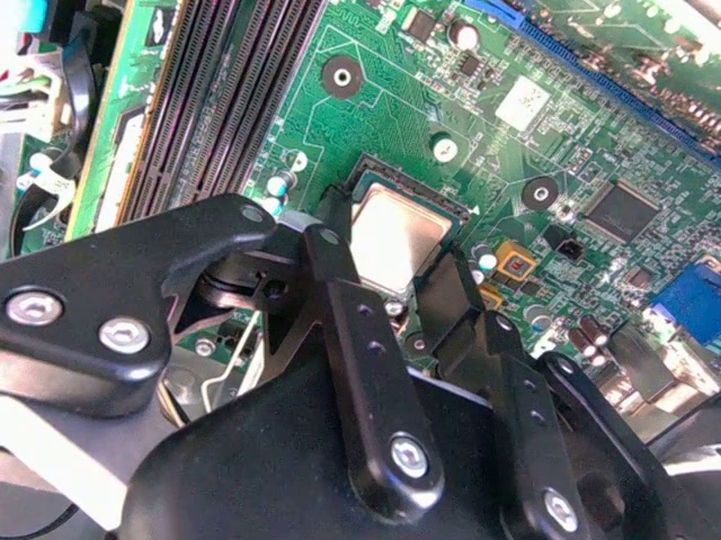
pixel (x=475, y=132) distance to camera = 140 mm
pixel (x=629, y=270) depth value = 166 mm
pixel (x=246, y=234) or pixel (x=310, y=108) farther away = pixel (x=310, y=108)
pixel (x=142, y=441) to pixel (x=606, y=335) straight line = 163 mm
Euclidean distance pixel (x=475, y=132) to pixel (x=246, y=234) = 83 mm
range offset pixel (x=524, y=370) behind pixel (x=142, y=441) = 38 mm
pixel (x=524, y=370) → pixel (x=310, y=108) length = 96 mm
